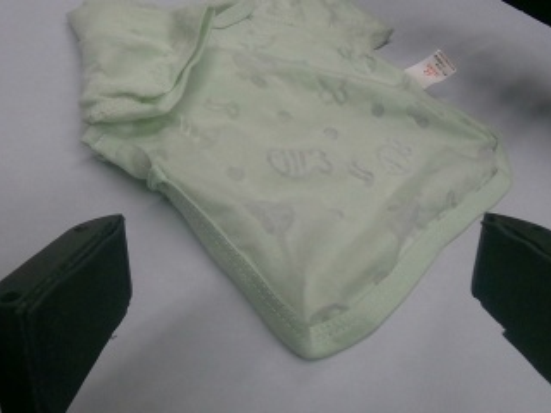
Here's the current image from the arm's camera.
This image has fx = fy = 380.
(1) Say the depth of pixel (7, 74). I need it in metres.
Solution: 0.176
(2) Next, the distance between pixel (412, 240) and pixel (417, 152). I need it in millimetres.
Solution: 66
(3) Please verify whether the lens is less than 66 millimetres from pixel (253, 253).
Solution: No
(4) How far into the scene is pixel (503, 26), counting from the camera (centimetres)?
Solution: 39.0
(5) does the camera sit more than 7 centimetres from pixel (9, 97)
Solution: Yes
